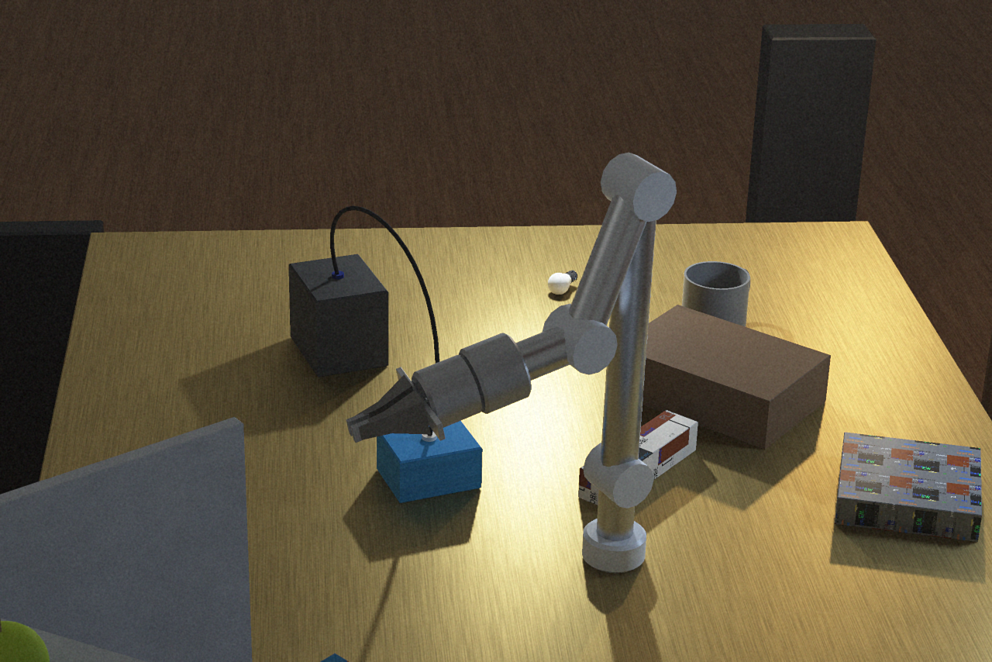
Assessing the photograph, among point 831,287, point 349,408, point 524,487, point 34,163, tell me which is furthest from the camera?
point 34,163

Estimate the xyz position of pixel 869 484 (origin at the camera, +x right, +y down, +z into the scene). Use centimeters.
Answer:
(43.2, 17.7, 236.5)

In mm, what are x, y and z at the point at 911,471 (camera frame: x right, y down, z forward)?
(485, 164, 2393)

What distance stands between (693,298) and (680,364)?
193 mm

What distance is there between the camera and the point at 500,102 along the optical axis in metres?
5.920

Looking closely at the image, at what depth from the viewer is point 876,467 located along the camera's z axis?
7.875ft

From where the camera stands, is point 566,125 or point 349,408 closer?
point 349,408

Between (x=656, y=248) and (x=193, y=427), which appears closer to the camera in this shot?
(x=193, y=427)

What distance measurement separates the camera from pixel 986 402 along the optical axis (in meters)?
3.288

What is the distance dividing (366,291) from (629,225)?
2.091 feet

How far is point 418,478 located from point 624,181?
19.45 inches

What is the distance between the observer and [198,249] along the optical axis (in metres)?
2.982

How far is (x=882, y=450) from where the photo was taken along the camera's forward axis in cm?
243.5

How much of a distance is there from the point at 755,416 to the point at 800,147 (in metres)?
1.799

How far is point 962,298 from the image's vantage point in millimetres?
4833

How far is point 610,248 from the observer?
205.9cm

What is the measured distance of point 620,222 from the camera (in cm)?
206.0
